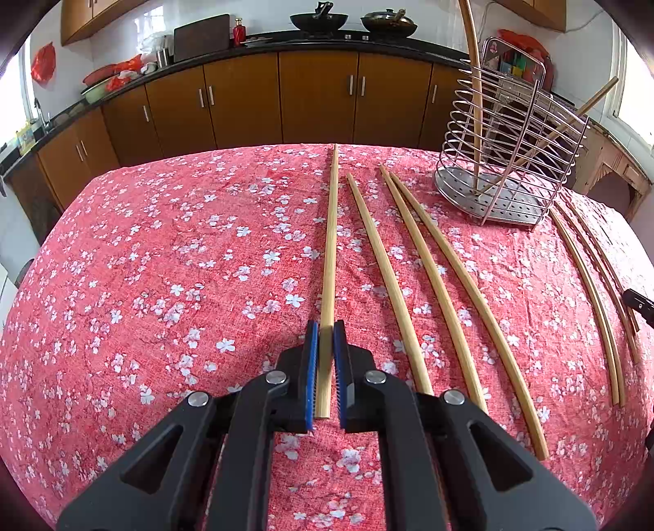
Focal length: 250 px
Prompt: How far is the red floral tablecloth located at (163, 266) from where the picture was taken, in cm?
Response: 15.5 centimetres.

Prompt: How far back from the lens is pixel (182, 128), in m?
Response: 1.069 metres.

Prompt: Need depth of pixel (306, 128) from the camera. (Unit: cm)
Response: 116.8 centimetres.

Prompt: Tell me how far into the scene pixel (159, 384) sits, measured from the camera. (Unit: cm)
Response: 10.3 centimetres.

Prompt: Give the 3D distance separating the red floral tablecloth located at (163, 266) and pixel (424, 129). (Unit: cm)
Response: 141.4 centimetres.

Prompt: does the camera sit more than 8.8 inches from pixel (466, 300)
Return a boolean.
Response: False

